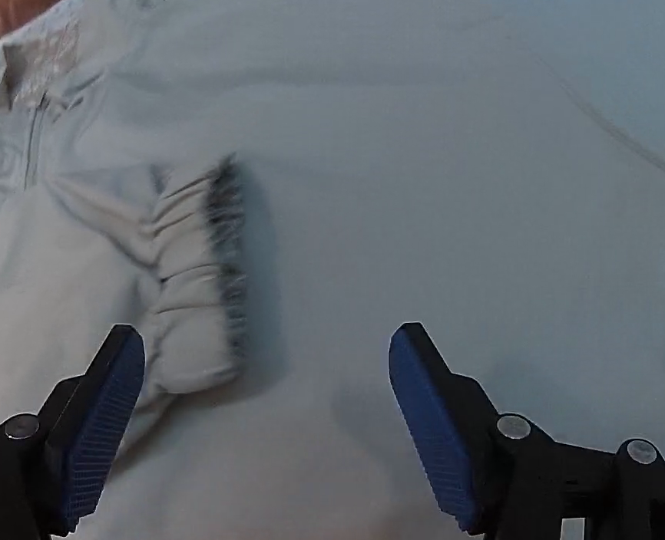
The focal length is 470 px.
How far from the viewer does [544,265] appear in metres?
0.160

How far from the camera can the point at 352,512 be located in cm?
14.5

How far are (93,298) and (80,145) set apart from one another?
13.5cm

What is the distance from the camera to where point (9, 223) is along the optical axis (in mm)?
266

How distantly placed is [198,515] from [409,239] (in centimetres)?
13.3

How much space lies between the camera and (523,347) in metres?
0.151

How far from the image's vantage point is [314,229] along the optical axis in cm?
19.8

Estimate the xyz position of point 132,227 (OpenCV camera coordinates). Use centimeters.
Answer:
(-9.3, -1.9, 20.6)

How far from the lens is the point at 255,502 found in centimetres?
15.6

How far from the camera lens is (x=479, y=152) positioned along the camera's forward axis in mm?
188

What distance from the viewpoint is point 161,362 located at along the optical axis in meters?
0.169

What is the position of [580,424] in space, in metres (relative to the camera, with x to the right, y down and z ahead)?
(0.082, 0.052, 0.134)

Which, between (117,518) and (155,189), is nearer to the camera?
(117,518)

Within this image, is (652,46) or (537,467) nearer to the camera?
(537,467)

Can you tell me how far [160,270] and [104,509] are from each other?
10.9 cm

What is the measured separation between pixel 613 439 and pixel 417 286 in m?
0.092

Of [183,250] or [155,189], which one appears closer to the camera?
[183,250]

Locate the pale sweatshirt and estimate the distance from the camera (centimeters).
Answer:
(413, 161), 19.6 centimeters
